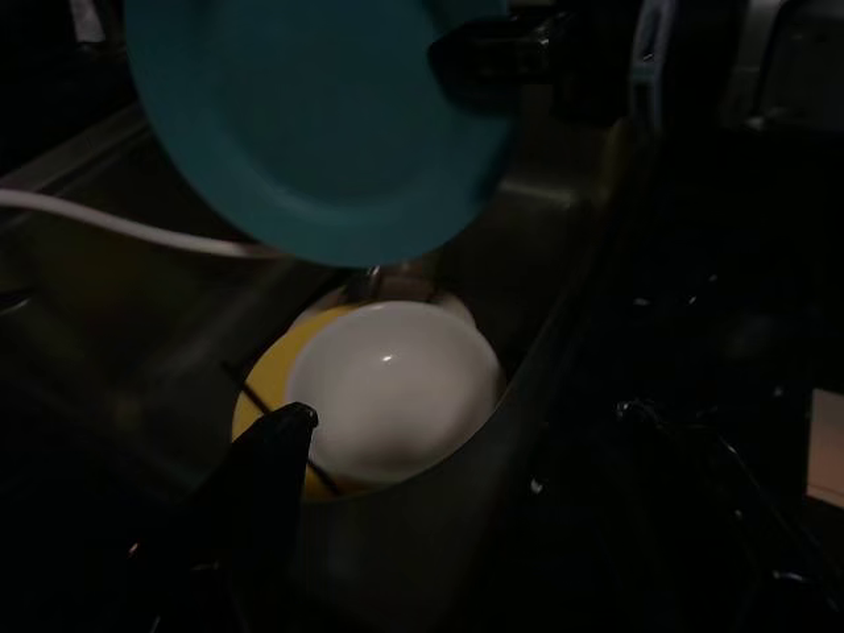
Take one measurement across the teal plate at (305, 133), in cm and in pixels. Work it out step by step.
Physical size ≈ 18.4 cm
Edges: (157, 133), (509, 133)
Size in pixels = 509 − 157 = 352 px
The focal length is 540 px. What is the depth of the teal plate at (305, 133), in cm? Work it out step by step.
Distance = focal length × physical size ÷ size in pixels = 540 × 18.4 ÷ 352 = 28.2 cm
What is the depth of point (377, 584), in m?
0.154
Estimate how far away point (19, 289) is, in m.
0.330
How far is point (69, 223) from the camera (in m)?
0.350
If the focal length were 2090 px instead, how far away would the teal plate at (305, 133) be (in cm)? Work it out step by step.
Distance = focal length × physical size ÷ size in pixels = 2090 × 18.4 ÷ 352 = 109.2 cm
